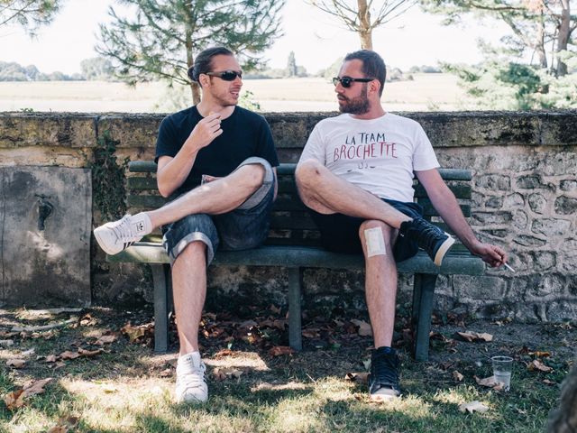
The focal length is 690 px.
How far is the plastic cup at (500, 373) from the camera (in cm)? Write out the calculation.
Opposite edges: (505, 356), (505, 390)
Physical size ≈ 15.3 cm
Apparent size = 390 − 356 = 34 px
Depth = focal length × physical size ÷ apparent size = 690 × 15.3 ÷ 34 = 310.5 cm
